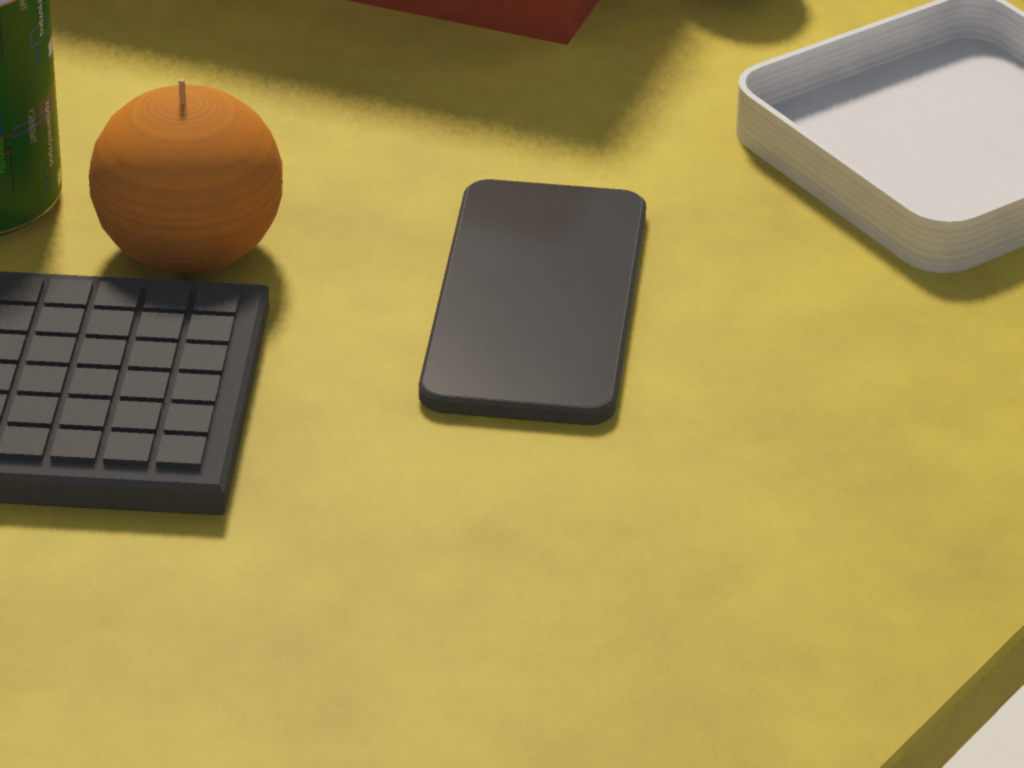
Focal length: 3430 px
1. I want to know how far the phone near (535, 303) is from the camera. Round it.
132 cm
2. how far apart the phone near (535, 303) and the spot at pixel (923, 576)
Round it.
20 cm
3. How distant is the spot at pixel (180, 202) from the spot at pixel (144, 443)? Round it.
12 cm
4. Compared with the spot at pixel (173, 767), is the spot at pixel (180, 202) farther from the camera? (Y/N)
Y
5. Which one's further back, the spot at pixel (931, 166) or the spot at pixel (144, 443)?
the spot at pixel (931, 166)
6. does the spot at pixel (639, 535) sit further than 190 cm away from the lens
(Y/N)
N
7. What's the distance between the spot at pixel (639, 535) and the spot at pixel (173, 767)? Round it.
20 cm
